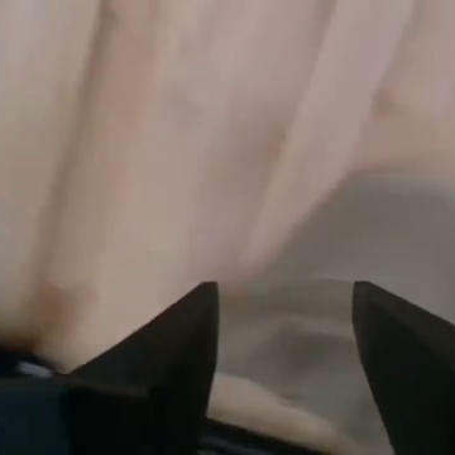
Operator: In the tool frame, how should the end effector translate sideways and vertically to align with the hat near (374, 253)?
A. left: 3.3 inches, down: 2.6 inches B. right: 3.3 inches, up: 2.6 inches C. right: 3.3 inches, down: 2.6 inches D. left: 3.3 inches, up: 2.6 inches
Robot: C. right: 3.3 inches, down: 2.6 inches
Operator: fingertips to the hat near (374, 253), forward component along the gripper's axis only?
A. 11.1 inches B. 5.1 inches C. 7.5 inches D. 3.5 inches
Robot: C. 7.5 inches
